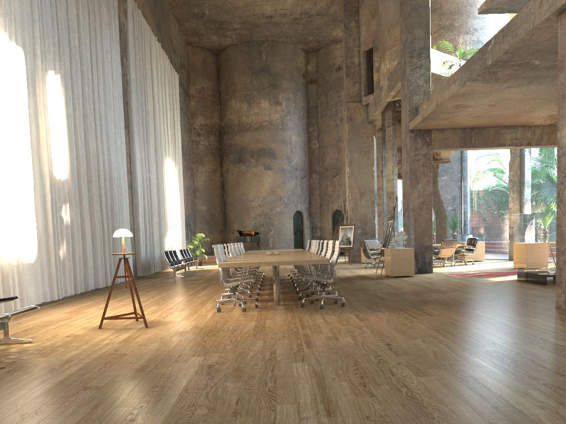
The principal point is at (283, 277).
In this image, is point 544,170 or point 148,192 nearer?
point 148,192

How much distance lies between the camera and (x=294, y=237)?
27151 millimetres

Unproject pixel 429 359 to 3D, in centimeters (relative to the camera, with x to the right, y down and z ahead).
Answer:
(126, 70, 418)

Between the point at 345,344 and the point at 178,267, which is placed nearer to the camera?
the point at 345,344

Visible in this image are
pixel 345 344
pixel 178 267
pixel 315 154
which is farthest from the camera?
pixel 315 154

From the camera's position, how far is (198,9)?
2192cm

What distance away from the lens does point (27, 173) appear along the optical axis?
824 centimetres

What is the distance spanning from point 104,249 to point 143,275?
11.6 feet

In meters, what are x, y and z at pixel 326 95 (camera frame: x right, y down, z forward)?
(2.41, -10.10, 26.96)

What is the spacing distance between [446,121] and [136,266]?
9.75 m

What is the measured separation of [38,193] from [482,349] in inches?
304

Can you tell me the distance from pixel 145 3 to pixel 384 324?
16563 mm

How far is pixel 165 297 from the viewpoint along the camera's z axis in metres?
9.67

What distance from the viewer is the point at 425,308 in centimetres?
705

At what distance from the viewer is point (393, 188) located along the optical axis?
1904cm

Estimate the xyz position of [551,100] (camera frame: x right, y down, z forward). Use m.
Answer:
(5.81, -3.82, 10.49)

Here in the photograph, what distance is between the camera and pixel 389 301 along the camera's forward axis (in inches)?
310

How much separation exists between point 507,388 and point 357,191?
1721cm

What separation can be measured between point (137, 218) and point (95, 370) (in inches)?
450

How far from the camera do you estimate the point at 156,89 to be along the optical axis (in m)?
17.8

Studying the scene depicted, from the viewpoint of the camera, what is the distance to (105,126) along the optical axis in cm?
1224

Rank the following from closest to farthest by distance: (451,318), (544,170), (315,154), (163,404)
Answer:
(163,404) → (451,318) → (315,154) → (544,170)

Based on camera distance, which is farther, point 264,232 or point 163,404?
point 264,232
